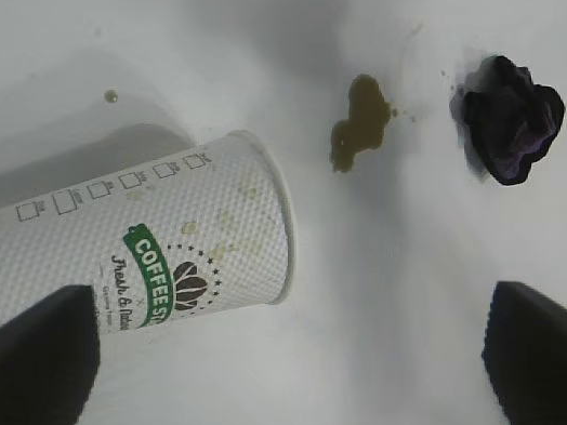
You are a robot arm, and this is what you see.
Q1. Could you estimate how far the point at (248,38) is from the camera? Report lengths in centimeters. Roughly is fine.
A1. ~32 centimeters.

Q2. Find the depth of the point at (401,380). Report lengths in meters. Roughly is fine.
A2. ~0.45 meters.

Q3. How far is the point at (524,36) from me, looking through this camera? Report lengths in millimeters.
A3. ~479 millimeters.

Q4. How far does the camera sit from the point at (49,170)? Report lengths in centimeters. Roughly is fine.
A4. ~27 centimeters.

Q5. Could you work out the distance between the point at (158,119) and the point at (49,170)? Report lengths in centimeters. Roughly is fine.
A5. ~6 centimeters.

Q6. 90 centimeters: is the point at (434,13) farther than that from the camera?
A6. No.

